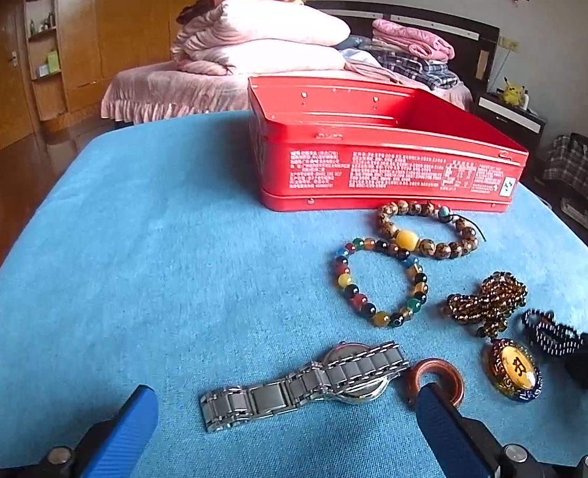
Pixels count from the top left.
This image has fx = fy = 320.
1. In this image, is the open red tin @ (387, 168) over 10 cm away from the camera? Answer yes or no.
yes
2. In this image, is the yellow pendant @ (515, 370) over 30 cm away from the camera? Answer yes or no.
no
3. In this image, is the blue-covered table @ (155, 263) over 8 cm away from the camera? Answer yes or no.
yes
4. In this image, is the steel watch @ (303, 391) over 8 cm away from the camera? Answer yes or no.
yes
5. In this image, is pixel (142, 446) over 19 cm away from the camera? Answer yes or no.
no
